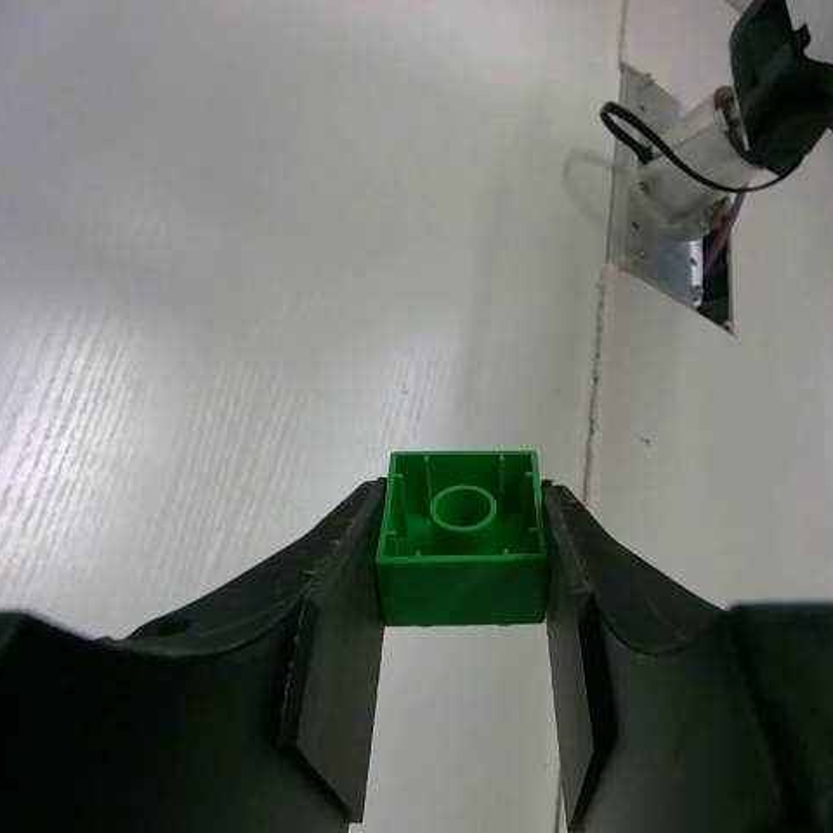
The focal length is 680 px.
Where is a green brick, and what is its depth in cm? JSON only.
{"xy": [462, 537], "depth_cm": 13.3}
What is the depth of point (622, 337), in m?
0.458
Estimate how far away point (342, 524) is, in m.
0.118
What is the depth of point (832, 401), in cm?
59.2
